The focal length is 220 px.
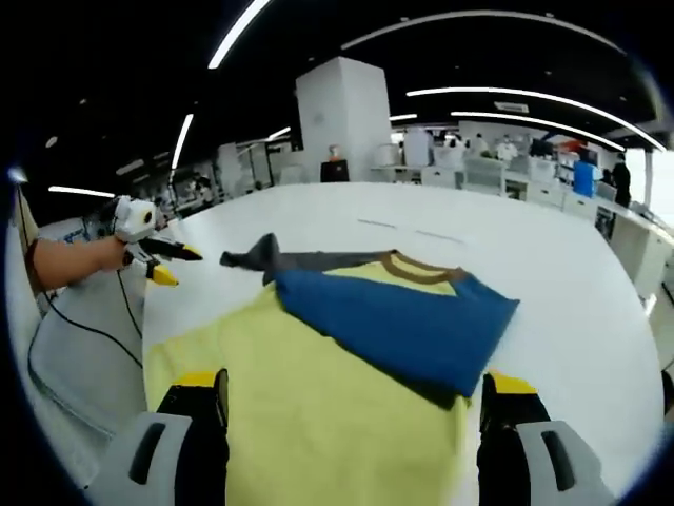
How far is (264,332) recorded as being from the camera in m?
0.239

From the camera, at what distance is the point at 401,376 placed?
17.2 centimetres

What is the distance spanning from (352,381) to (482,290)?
19.5 cm

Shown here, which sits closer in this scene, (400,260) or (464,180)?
(400,260)

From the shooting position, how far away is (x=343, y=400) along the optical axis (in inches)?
6.27

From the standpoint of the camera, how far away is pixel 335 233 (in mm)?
514

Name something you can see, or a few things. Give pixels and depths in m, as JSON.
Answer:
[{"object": "blue sleeve", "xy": [400, 316], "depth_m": 0.227}, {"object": "dark grey sleeve", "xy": [274, 256], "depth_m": 0.399}]

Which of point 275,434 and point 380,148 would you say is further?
point 380,148

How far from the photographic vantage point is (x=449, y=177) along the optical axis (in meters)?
1.985

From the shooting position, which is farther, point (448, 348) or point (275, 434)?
point (448, 348)

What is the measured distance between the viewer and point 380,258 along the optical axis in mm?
361

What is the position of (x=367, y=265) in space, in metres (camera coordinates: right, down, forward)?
(0.029, -0.006, 0.348)

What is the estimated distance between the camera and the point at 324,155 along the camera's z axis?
3150 millimetres

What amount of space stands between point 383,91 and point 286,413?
4.181 m

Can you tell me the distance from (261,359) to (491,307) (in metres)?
0.254

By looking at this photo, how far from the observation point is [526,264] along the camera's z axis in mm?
296

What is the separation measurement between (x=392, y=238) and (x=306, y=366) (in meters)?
0.326

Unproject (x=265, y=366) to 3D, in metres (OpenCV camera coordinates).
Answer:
(-0.081, 0.096, 0.196)
